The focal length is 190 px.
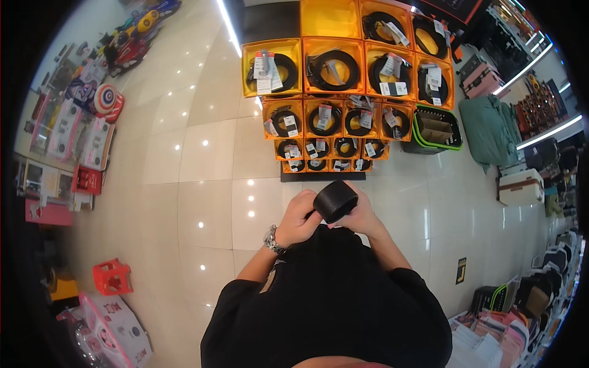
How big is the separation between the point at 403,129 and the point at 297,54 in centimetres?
53.8

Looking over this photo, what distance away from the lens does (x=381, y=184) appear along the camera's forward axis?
1512 mm

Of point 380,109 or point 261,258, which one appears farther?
point 380,109

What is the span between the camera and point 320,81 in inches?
15.73

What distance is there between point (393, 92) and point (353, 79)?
4.42 inches

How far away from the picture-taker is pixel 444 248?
1492 mm

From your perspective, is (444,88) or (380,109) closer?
(444,88)

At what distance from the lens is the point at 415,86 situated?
0.38 metres

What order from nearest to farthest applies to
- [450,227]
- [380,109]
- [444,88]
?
[444,88]
[380,109]
[450,227]

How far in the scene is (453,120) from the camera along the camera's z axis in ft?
3.89

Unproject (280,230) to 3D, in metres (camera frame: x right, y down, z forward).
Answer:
(-0.040, 0.073, 0.356)

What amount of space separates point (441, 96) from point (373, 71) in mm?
223

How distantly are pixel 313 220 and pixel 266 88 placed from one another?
0.33m

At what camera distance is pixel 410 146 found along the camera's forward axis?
1530mm

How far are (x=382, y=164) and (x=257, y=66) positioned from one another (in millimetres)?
1425

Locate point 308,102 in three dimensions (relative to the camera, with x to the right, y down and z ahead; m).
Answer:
(0.027, -0.330, 0.649)

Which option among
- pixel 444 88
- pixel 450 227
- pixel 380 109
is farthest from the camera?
pixel 450 227

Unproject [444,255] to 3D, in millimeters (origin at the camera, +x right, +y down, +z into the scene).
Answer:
(1476, 660, 1457)

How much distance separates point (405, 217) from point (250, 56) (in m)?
1.63

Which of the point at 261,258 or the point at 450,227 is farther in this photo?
the point at 450,227

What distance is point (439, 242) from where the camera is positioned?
1479 millimetres

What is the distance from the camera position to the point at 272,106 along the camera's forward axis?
66.3 cm

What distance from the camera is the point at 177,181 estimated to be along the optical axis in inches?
65.23
